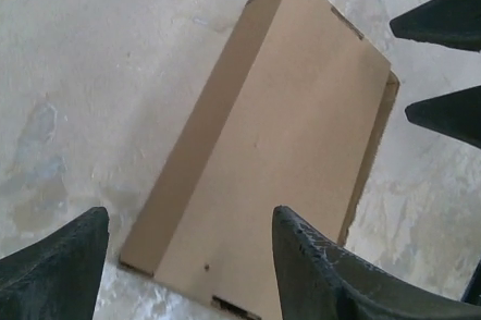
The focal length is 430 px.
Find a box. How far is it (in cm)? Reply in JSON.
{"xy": [284, 128], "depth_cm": 22.2}
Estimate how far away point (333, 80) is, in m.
0.24
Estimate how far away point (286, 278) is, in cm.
12.5
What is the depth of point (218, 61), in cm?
26.6
